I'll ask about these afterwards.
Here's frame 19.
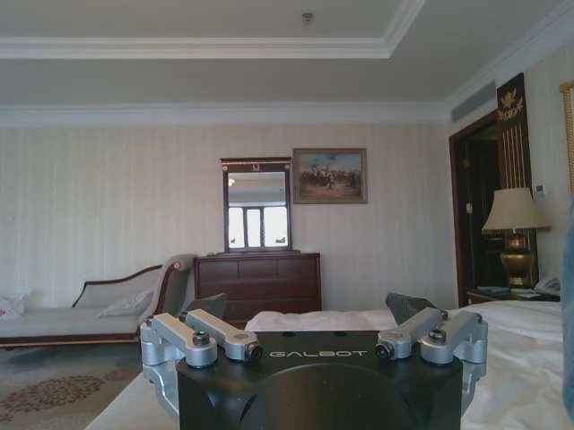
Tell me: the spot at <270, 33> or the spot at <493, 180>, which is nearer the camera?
Pretty sure it's the spot at <270, 33>.
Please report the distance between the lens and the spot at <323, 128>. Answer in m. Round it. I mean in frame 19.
I'd estimate 3.9 m.
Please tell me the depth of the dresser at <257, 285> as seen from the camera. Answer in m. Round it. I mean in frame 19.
The dresser at <257, 285> sits about 3.2 m away.
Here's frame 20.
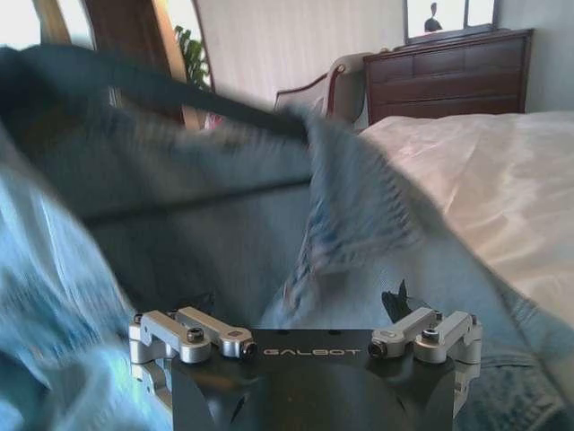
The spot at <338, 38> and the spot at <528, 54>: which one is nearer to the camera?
It's the spot at <528, 54>.
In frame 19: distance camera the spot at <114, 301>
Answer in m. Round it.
Maybe 3.4 m.
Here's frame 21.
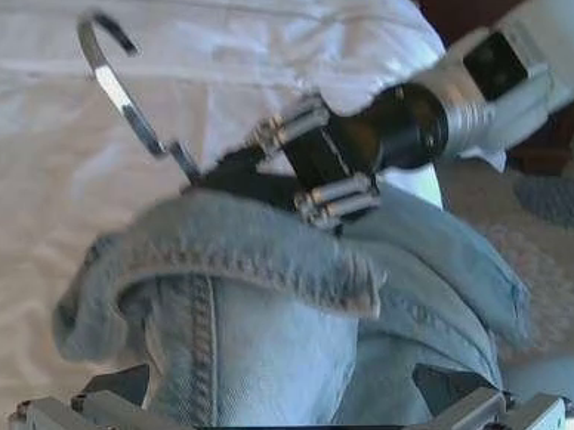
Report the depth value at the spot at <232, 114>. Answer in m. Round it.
It's roughly 0.9 m from the lens.
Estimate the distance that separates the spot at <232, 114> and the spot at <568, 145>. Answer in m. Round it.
1.3 m or so.
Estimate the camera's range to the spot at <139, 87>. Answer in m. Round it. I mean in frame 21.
Somewhere near 0.9 m.
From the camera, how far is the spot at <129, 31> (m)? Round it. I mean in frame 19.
About 2.6 m.
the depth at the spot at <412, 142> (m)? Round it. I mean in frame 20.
1.1 m from the camera.
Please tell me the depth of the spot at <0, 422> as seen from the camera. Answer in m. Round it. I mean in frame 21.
Around 0.5 m.
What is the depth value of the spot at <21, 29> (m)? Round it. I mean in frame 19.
That's 2.6 m.
